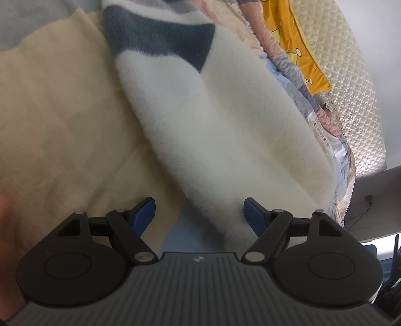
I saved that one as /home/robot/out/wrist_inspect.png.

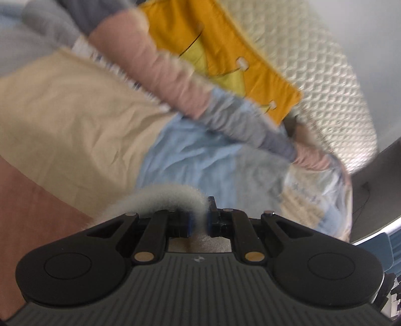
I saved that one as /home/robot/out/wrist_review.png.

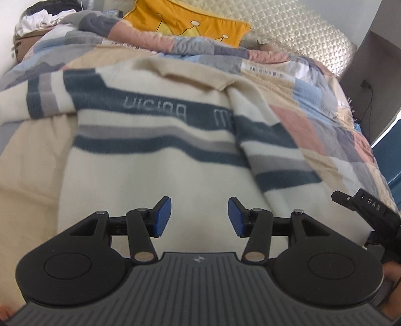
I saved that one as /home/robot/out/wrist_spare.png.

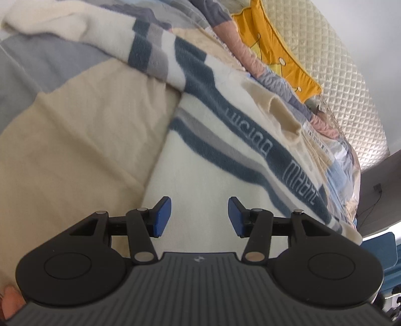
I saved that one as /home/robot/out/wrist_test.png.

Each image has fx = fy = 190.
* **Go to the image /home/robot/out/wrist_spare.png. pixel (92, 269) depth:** 4.7 centimetres
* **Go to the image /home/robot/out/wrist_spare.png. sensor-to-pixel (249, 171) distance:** 33.0 centimetres
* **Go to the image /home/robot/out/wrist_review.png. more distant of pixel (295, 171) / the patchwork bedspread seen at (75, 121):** pixel (295, 171)
